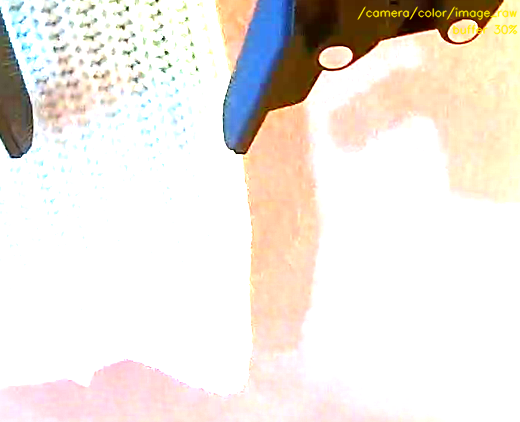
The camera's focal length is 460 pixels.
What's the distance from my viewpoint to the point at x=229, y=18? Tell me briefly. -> The point at x=229, y=18 sits about 171 millimetres away.
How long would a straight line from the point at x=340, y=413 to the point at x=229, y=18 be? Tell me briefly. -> roughly 285 millimetres
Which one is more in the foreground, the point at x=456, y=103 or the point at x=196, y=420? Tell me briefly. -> It looks like the point at x=456, y=103 is nearer.
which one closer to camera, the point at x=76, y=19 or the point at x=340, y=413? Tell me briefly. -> The point at x=76, y=19, I think.
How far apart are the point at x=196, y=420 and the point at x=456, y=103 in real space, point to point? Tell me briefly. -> I get 265 millimetres.
